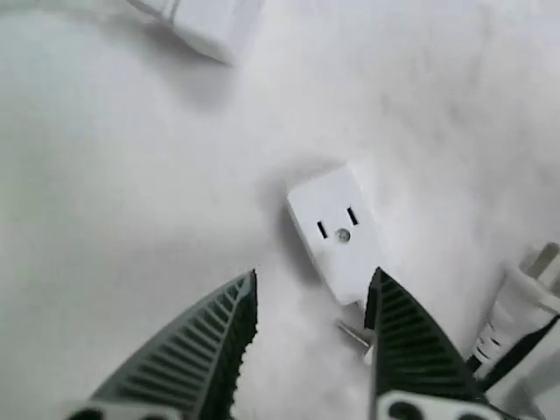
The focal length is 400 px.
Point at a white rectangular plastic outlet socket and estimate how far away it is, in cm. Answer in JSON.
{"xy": [333, 219], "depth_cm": 14.5}
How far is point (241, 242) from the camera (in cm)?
15.2
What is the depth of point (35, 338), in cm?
17.2
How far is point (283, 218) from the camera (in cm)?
14.8
